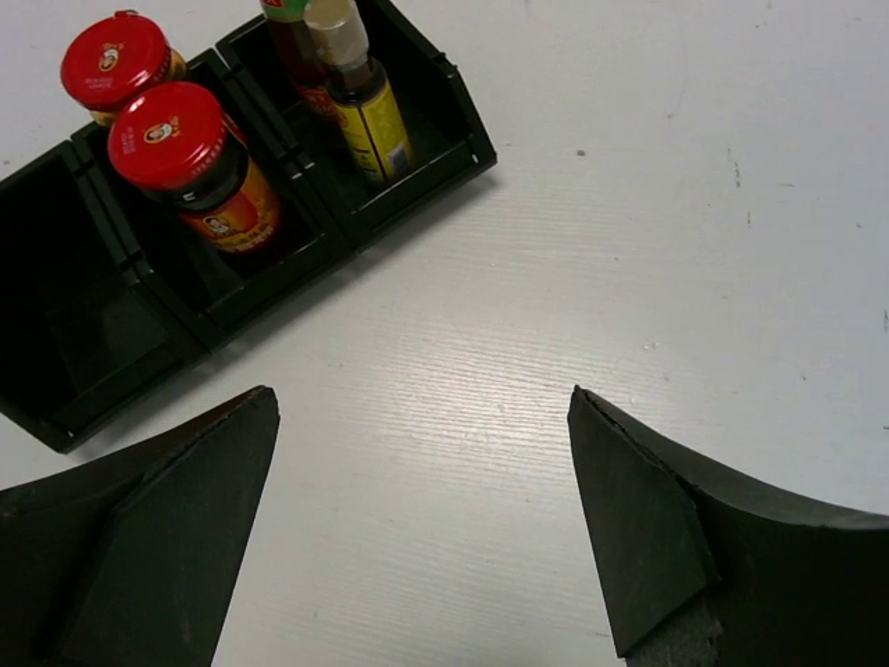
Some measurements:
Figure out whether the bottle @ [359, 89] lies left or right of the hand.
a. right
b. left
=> b. left
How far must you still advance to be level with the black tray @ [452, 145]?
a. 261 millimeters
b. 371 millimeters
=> a. 261 millimeters
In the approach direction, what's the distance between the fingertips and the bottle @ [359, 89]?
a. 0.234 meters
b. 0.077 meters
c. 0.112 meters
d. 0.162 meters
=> a. 0.234 meters
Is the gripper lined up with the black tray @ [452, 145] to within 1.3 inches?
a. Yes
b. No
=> b. No
